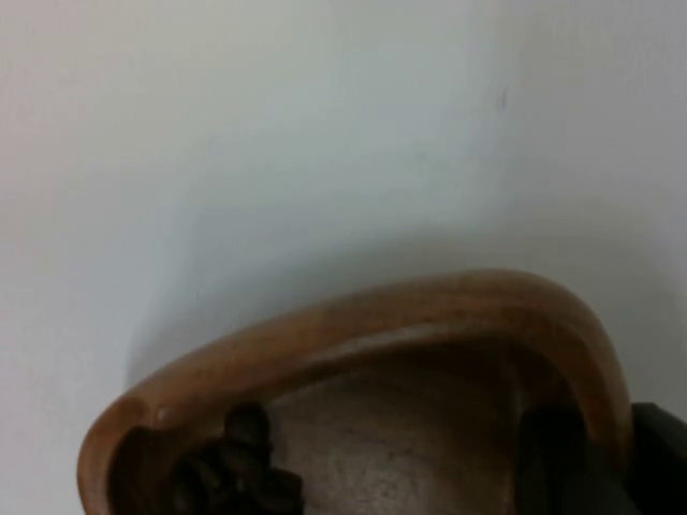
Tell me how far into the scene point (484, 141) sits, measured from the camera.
about 129 mm
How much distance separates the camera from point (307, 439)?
about 129 mm
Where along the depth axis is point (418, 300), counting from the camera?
about 104 mm
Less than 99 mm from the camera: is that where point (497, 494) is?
no
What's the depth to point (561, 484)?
about 89 mm
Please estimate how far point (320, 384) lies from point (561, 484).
about 51 mm
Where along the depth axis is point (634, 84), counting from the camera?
about 125 mm
